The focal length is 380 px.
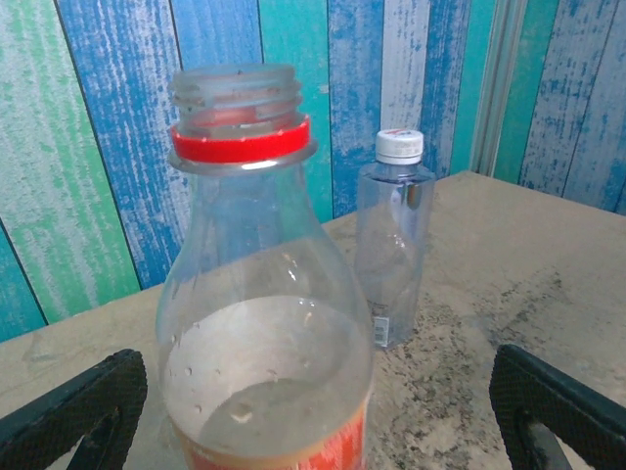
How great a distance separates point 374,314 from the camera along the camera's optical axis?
309 millimetres

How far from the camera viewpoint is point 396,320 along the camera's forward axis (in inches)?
12.45

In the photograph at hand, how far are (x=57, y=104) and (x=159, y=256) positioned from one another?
0.596 ft

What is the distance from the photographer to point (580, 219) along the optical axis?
0.539m

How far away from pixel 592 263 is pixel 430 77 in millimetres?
359

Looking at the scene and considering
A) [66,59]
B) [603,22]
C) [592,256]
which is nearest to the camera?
[66,59]

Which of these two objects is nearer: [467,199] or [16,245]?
[16,245]

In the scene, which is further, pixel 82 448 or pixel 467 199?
pixel 467 199

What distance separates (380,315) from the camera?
1.013ft

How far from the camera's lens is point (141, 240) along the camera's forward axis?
16.57 inches

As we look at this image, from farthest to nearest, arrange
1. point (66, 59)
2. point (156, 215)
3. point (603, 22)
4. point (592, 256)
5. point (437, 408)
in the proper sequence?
point (603, 22), point (592, 256), point (156, 215), point (66, 59), point (437, 408)

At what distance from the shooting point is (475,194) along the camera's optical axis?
63.2 centimetres

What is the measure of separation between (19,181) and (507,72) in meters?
0.728

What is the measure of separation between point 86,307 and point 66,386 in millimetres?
391

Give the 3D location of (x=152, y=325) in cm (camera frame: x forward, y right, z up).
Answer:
(36.8, -15.8, -8.7)

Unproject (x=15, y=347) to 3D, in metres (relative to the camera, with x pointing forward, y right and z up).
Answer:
(0.347, -0.276, -0.102)

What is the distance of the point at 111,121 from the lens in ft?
1.199

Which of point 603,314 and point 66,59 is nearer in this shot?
point 66,59

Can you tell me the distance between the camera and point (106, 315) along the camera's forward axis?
1.256 feet

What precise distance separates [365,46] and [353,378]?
1.668ft

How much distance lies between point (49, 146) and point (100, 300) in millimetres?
168

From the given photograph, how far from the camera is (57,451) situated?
0.067 m

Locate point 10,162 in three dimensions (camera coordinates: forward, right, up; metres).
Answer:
(0.329, -0.266, 0.064)
